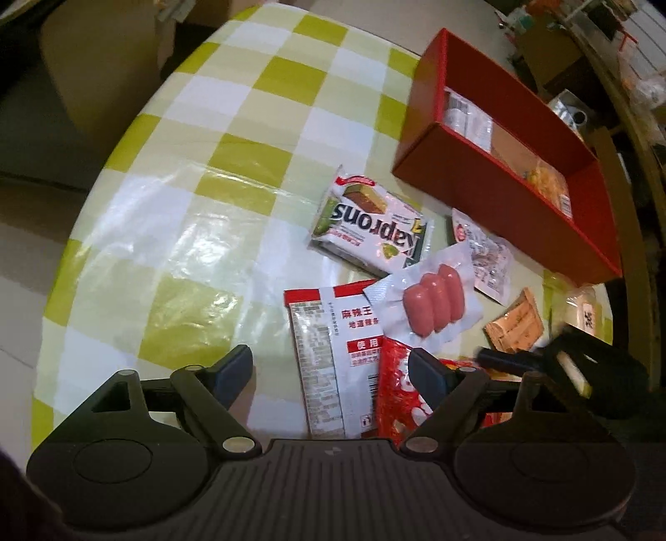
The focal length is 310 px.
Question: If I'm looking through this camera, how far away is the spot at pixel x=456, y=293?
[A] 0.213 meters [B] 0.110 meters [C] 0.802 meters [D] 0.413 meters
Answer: [A] 0.213 meters

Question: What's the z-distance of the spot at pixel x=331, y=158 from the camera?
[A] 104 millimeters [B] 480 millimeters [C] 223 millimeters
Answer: [C] 223 millimeters

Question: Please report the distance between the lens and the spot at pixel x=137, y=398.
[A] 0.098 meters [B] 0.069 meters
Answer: [B] 0.069 meters

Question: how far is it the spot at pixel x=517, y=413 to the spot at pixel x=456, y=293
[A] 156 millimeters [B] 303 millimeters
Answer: [A] 156 millimeters

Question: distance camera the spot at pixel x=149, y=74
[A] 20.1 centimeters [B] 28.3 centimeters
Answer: [A] 20.1 centimeters

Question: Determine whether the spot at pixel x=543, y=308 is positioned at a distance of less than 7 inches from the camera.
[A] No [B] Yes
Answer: [A] No

